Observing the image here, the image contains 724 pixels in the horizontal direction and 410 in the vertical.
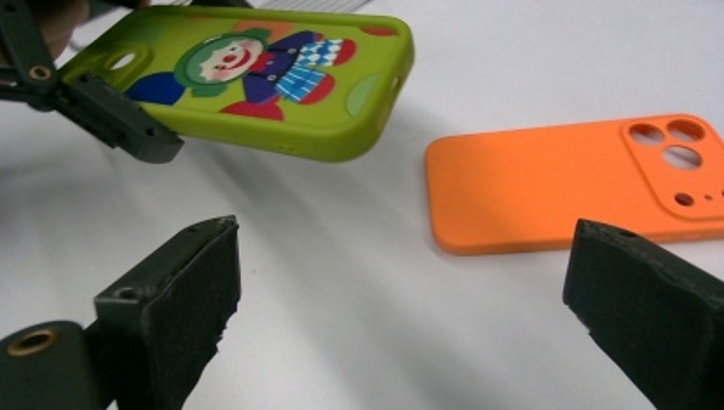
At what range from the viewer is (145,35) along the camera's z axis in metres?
0.176

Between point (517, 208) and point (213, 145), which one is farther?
point (213, 145)

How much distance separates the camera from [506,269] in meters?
0.183

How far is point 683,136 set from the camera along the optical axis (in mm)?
200

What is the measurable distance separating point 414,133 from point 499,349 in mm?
141

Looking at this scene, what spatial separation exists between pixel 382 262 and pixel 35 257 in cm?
22.9

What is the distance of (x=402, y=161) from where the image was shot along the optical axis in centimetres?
23.6

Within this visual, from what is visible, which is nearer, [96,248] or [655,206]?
[655,206]

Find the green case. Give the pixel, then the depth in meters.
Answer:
[257,77], 0.148 meters

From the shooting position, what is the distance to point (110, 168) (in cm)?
28.6

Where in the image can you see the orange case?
(571, 182)

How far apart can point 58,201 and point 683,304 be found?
1.139ft

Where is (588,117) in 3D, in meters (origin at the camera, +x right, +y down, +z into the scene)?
(0.138, -0.053, 0.229)

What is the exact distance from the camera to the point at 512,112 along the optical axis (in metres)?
0.243

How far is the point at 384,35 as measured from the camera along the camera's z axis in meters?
0.154

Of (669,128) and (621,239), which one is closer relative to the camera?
(621,239)

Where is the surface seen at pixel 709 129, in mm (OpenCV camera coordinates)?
(179, -39, 193)

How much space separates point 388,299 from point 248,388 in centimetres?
7.6

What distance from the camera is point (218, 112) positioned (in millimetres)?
138
